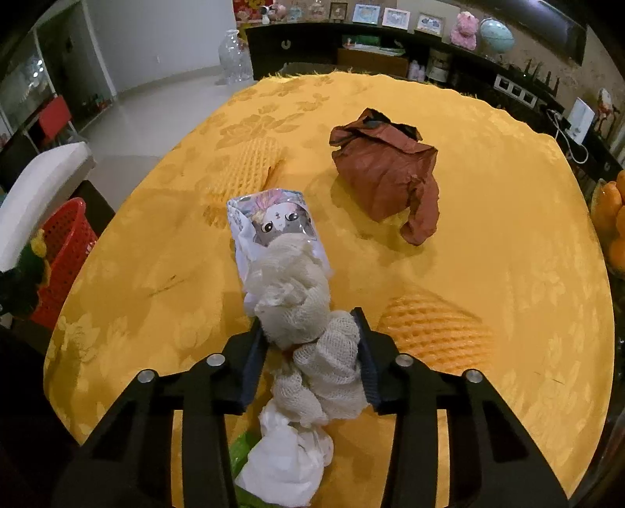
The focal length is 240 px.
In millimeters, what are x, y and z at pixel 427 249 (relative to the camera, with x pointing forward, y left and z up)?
(160, -84, 5)

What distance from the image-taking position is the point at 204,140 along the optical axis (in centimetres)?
24.4

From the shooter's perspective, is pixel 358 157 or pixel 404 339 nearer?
pixel 404 339

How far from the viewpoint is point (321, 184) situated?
0.194 meters

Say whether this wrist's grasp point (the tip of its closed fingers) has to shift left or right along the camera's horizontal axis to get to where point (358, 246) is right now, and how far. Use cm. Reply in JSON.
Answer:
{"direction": "right", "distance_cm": 3.1}

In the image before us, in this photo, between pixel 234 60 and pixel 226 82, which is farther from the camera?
pixel 226 82

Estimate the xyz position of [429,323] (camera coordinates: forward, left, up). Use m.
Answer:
(0.133, -0.074, -0.041)

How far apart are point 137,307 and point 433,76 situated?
1.466 m

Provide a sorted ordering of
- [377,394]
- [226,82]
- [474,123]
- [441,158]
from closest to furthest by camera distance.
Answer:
[377,394] → [441,158] → [474,123] → [226,82]

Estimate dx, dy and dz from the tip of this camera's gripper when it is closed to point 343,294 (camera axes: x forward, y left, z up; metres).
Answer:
(0.018, -0.019, 0.014)

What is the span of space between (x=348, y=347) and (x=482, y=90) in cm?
122.4

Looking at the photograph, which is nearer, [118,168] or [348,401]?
[348,401]

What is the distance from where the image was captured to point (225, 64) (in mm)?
1236

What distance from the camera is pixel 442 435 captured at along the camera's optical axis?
0.319 ft

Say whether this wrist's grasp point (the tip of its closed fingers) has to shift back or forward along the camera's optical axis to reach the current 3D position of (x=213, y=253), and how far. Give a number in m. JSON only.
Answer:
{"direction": "forward", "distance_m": 0.035}

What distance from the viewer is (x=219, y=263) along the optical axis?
160 mm

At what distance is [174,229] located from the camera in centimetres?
17.8

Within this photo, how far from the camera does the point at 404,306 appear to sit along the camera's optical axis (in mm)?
140

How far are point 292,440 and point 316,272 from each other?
0.230 feet

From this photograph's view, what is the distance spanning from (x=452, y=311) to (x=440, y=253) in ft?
0.144

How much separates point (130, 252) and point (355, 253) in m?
0.189

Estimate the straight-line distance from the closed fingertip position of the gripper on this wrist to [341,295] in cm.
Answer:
2.8

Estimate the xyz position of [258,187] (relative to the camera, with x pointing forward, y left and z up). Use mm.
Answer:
(194, 44, 58)

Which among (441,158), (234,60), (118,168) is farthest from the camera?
(234,60)

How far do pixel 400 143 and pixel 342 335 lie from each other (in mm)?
123

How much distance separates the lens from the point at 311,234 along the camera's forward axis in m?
0.142

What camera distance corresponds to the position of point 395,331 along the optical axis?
0.436 feet
